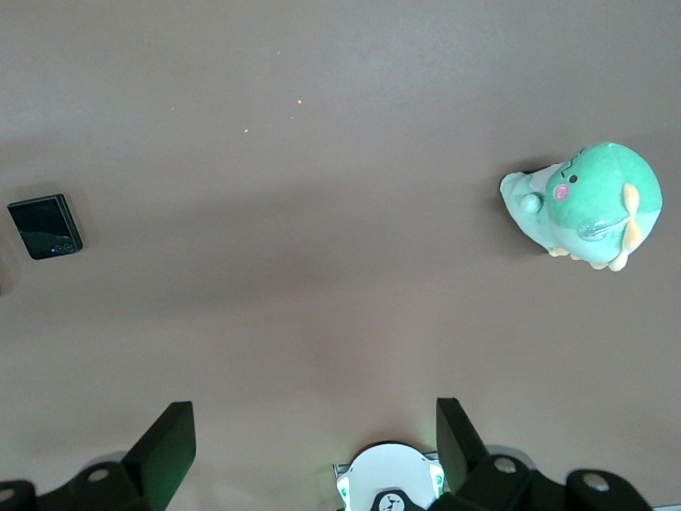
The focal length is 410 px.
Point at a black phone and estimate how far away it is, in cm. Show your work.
Position in the image: (44, 218)
Edge pixels: (34, 198), (56, 255)
Size in the image = √((56 - 34)² + (255 - 198)²) = 61 px
Physical size ≈ 8.3 cm
Distance = focal length · physical size / size in the image = 410 · 8.3 / 61 = 55.8 cm
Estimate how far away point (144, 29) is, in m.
0.504
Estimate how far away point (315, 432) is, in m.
0.698
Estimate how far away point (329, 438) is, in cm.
70.2
